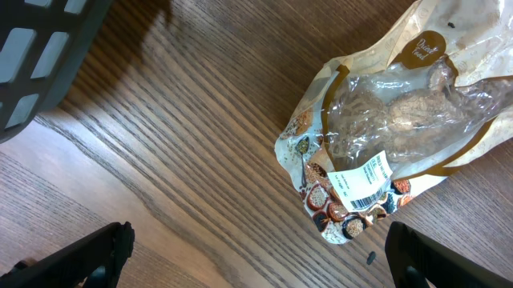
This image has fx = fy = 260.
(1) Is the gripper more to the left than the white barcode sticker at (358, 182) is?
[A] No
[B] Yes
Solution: B
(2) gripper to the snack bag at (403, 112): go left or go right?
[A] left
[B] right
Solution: B
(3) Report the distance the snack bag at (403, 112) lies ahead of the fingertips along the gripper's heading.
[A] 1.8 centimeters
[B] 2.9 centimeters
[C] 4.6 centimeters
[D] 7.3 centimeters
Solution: D
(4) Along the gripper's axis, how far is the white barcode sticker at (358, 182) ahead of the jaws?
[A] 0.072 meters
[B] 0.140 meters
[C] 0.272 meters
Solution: A
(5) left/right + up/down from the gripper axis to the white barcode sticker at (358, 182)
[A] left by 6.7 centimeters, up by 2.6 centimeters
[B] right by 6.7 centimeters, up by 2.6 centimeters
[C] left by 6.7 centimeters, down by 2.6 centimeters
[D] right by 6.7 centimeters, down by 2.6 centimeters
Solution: D
